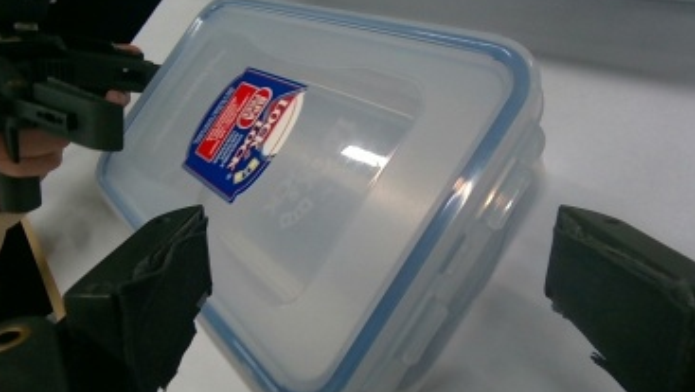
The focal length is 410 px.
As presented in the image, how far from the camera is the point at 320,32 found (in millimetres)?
158

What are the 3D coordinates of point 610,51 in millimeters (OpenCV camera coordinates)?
(108, -59, 171)

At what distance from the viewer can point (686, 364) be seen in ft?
0.20

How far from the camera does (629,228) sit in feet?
0.26

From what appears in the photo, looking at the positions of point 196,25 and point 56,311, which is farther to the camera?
point 56,311

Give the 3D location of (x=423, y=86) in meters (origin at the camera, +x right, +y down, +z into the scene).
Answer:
(0.023, -0.033, 0.125)

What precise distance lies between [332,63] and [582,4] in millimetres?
122

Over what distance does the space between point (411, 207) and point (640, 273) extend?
0.181ft

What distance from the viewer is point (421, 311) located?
0.11m

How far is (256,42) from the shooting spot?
179 millimetres

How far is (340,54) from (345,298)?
0.09 metres

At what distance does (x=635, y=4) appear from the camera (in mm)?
173

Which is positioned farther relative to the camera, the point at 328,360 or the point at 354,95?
the point at 354,95

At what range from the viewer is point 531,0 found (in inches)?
7.85

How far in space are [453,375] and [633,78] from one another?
0.14 metres

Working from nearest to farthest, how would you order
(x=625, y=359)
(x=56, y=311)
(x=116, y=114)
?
1. (x=625, y=359)
2. (x=116, y=114)
3. (x=56, y=311)

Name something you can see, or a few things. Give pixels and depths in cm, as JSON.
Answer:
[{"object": "container", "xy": [340, 194], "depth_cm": 12.5}]

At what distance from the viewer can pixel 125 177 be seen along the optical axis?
7.61 inches
